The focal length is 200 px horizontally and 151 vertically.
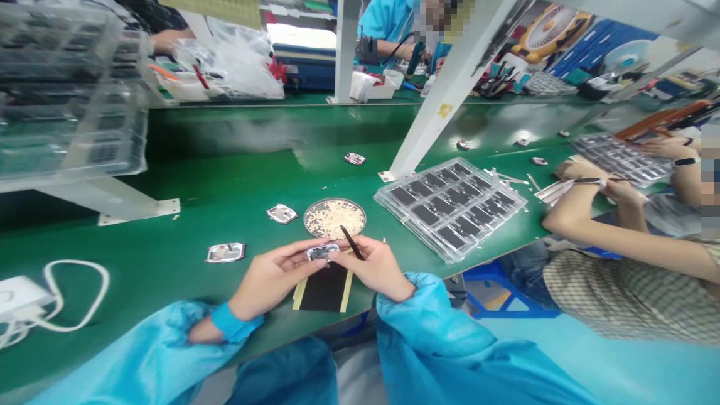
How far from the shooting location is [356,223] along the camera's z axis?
38.0 centimetres

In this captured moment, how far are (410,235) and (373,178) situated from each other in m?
0.194

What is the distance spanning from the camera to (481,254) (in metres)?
0.386

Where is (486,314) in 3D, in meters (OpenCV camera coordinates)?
(0.611, 0.714, 0.895)

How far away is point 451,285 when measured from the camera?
816 millimetres

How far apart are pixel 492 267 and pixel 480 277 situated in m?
0.080

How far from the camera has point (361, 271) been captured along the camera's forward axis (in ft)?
0.878

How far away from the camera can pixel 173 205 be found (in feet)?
1.208

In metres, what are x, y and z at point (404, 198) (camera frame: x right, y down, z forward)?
(0.098, -0.011, 0.420)

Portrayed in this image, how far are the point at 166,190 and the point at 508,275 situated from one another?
40.17 inches

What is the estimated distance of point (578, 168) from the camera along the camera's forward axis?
1.683 feet

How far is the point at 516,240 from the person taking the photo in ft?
1.412

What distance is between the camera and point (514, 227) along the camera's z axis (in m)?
0.443

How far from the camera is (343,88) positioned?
2.028ft

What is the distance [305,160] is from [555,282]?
33.45 inches

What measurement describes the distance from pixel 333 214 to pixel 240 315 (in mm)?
225

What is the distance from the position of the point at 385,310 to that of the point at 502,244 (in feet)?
1.076

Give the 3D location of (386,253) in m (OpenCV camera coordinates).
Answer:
(0.041, 0.102, 0.292)
